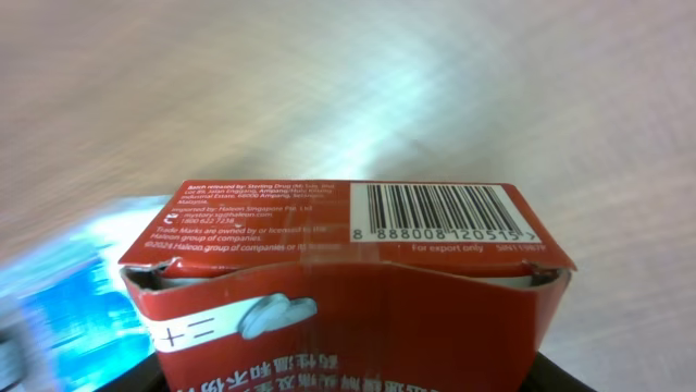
Operator: How much left-right adjustment before the fingers are lined up with the red box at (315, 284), in centimetres?
Robot: 0.5 left
Operator: In camera terms, does the TCP go up or down to point at the red box?
Robot: up
